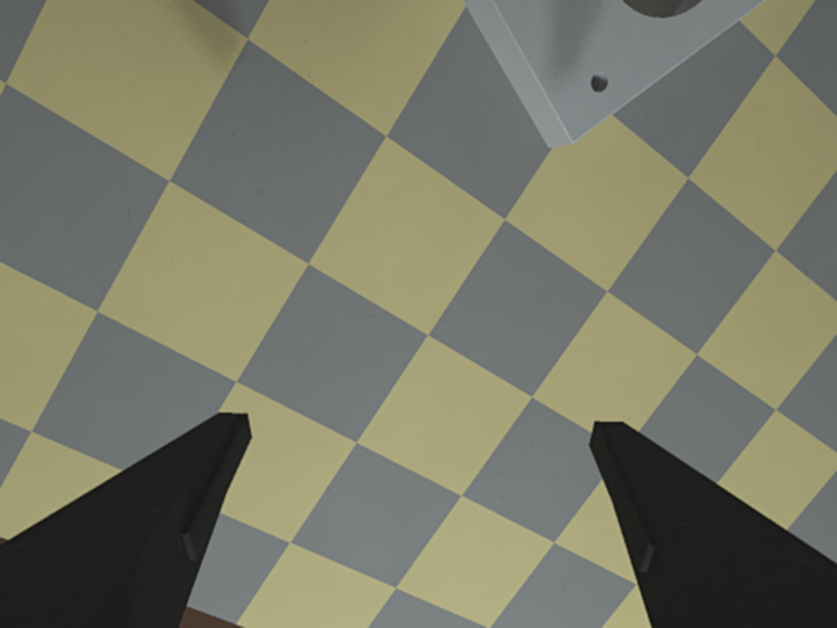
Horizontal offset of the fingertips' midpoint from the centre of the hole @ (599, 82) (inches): 4.1 in
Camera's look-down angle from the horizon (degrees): 73°
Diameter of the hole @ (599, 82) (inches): 0.2 in
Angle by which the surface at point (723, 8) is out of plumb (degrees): 90°
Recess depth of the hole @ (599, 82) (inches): 0.2 in
